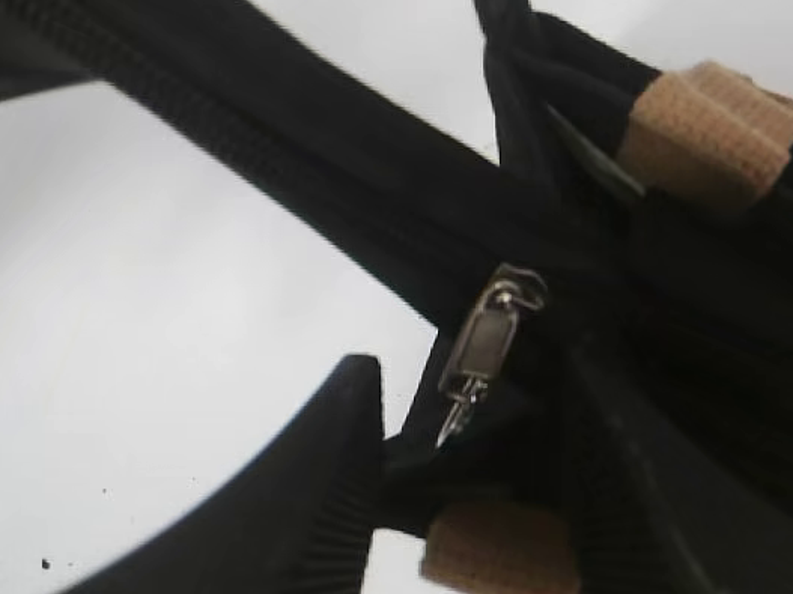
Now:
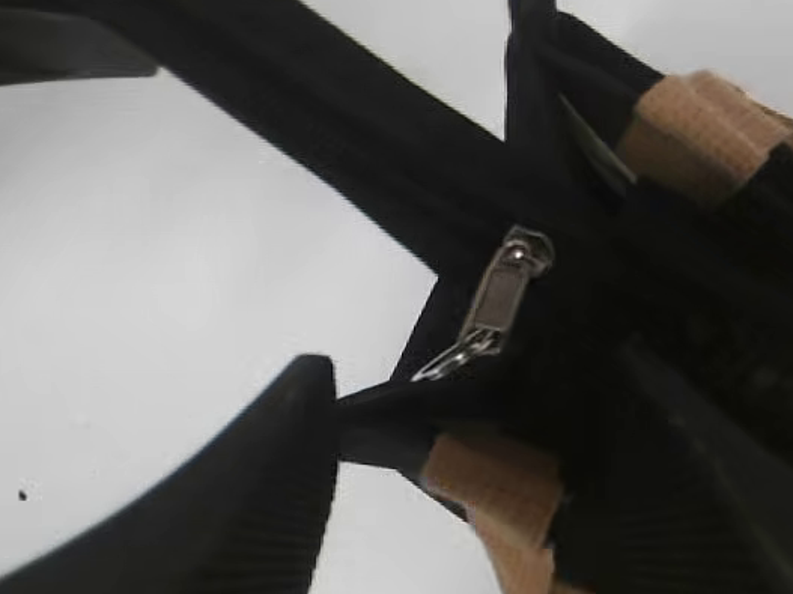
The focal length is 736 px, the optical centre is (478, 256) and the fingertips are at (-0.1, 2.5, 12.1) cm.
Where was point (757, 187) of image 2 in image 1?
[782, 193]
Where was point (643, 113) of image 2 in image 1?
[640, 119]
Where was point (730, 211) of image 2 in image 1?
[753, 220]
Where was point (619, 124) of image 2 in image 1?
[615, 132]
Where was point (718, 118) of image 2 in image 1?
[726, 115]
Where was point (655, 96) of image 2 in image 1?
[651, 99]
